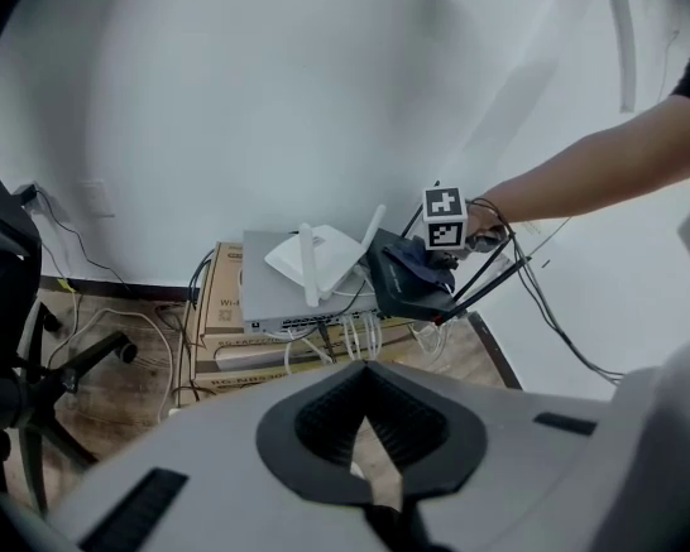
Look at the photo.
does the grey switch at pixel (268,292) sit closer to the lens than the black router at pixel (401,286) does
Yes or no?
Yes.
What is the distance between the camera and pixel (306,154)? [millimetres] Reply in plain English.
Relative to the camera, pixel (306,154) sits at a depth of 346 mm.
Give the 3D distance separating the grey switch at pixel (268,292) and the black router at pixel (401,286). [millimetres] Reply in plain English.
The actual distance between the grey switch at pixel (268,292) and the black router at pixel (401,286) is close to 228 mm.
